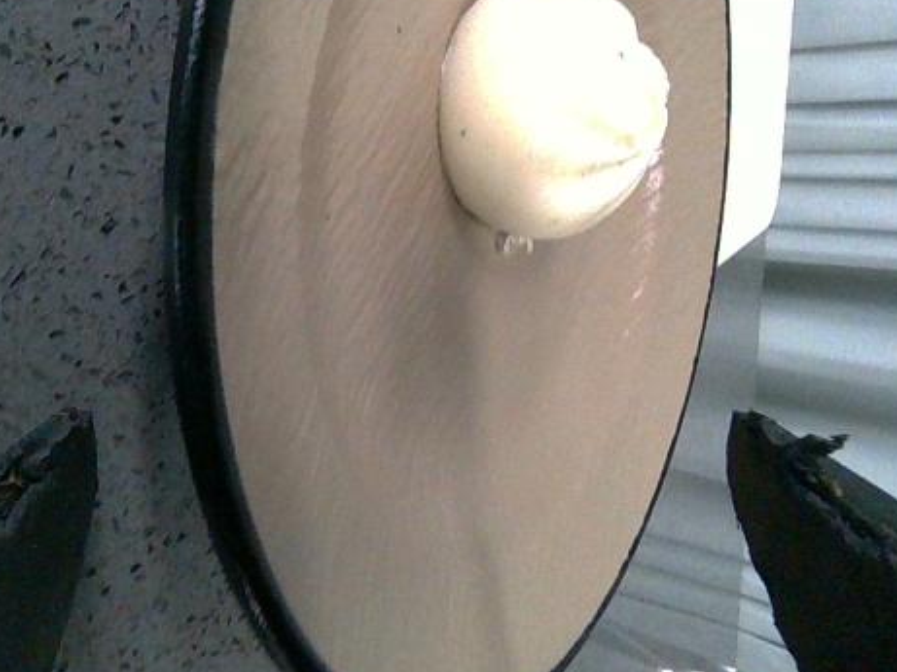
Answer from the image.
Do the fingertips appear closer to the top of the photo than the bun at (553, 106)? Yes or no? No.
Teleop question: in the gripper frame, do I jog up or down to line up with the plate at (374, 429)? It's down.
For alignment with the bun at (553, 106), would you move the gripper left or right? The bun at (553, 106)? right.
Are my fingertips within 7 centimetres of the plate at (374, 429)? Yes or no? Yes.
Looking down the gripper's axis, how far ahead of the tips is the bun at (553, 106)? Around 6.5 centimetres to go.
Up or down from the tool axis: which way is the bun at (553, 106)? Shift up.
